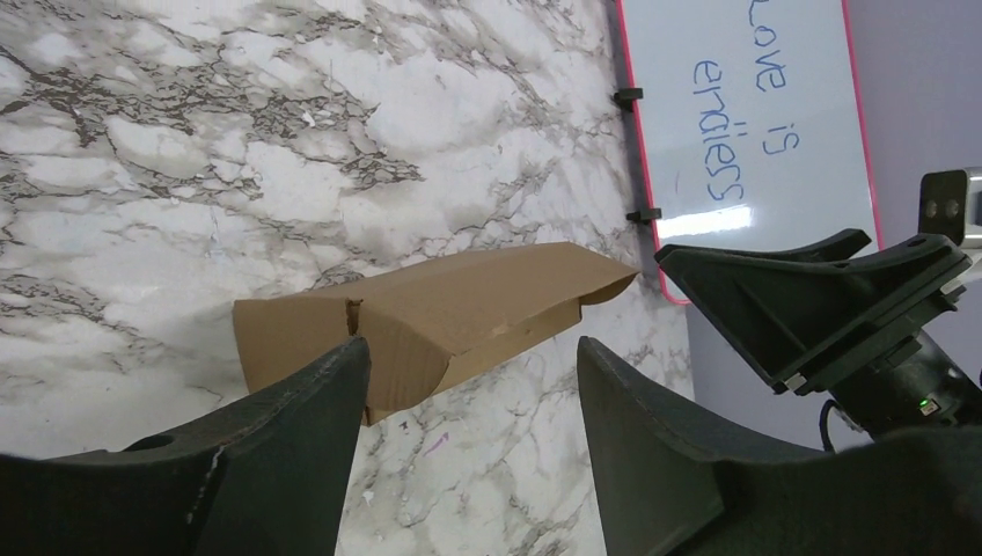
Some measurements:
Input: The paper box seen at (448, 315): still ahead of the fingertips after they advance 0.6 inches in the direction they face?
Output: yep
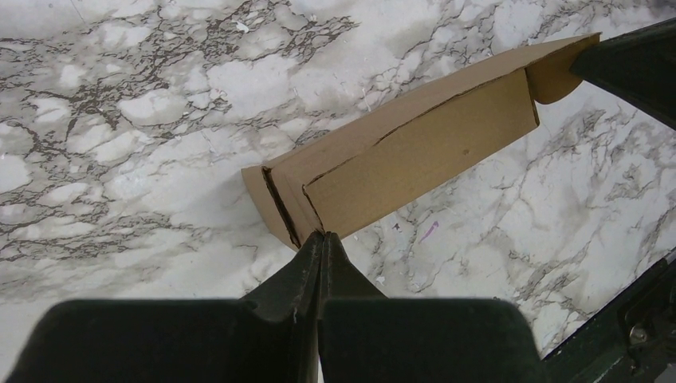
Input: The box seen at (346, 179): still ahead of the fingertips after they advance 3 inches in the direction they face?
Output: nope
